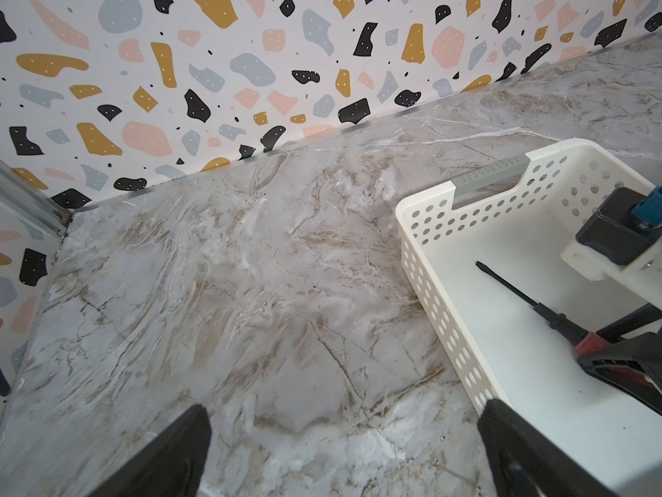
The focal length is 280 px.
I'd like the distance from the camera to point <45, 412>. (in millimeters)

~292 mm

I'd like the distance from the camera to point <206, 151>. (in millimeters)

~480 mm

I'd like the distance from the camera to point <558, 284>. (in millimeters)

~269 mm

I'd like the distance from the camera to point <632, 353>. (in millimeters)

~166 mm

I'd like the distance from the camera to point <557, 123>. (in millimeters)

~401 mm

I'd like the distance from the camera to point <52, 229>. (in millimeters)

~473 mm

